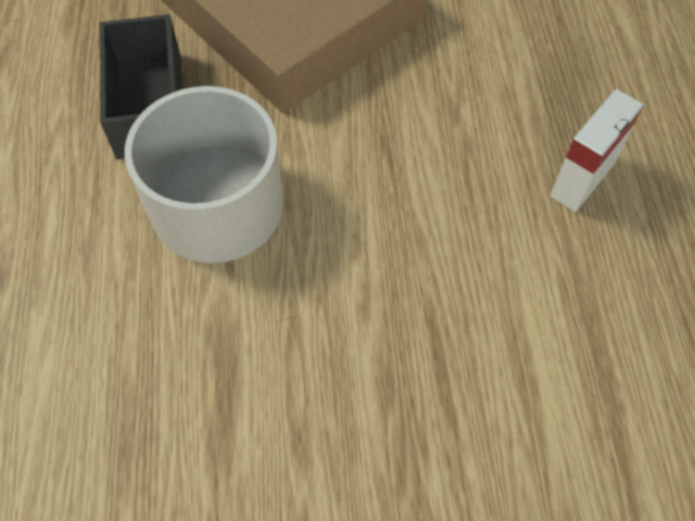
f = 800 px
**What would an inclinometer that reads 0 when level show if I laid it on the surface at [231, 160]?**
0 deg.

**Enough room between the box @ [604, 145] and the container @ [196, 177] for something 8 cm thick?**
Yes.

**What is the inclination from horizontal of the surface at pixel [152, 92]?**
0 deg.

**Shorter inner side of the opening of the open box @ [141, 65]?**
3 cm.

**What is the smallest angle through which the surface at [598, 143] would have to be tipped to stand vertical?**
89 deg.

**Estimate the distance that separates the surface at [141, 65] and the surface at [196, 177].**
9 cm.

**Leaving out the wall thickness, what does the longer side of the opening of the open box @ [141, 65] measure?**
6 cm.

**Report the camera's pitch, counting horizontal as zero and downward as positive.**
62 deg.

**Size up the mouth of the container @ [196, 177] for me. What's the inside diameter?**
6 cm.

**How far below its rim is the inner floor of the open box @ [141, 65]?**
3 cm.

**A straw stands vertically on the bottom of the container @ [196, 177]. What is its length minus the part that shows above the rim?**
4 cm.

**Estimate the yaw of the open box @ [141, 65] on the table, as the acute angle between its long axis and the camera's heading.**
9 deg.

